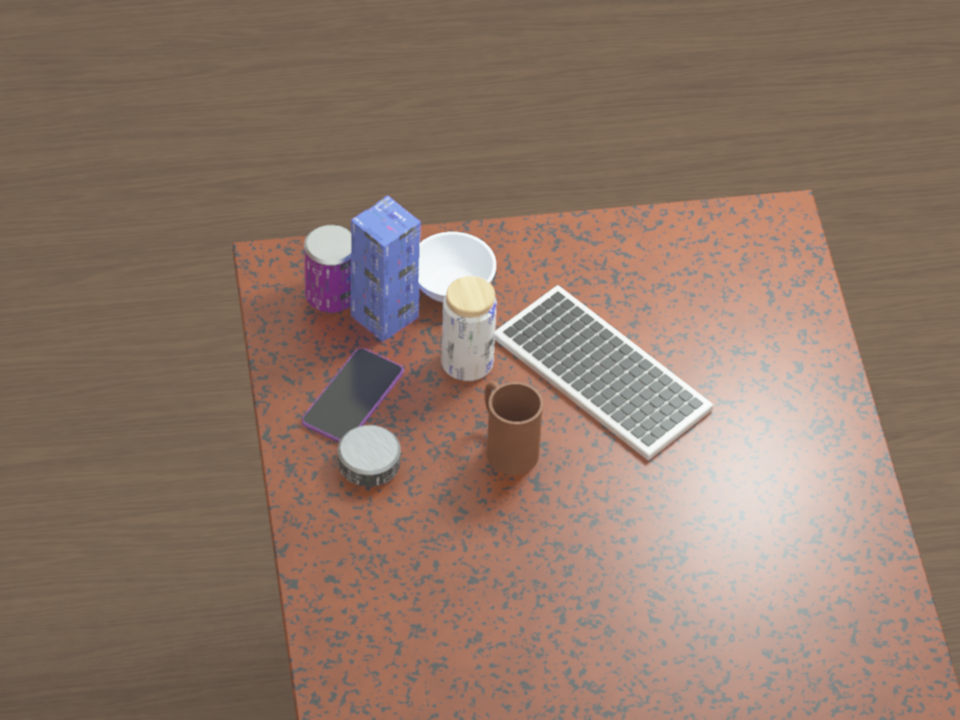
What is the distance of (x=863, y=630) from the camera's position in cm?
414.4

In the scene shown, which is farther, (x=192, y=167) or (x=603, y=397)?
(x=192, y=167)

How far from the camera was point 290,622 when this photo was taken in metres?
4.124

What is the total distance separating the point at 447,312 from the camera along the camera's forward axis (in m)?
4.304

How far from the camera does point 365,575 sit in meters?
4.176

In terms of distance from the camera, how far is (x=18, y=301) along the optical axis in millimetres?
5554

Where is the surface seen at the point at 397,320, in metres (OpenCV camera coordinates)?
(-0.115, -0.055, 4.429)

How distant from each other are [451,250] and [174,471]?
990 millimetres

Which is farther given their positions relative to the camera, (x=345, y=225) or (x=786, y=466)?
(x=345, y=225)

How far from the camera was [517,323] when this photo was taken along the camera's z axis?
4444 millimetres

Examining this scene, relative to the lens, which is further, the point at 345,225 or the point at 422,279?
the point at 345,225

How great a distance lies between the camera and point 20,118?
19.161 feet

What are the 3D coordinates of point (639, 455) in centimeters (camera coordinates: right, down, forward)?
(21.8, 13.0, 432.0)

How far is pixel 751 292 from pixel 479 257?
1.284 ft

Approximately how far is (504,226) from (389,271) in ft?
1.007

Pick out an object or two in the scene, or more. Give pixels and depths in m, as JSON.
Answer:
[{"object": "can", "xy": [328, 268], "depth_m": 4.391}, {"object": "phone", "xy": [352, 394], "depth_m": 4.363}]

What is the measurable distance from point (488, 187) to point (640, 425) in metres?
1.500

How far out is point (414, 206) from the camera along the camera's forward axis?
572.9 cm
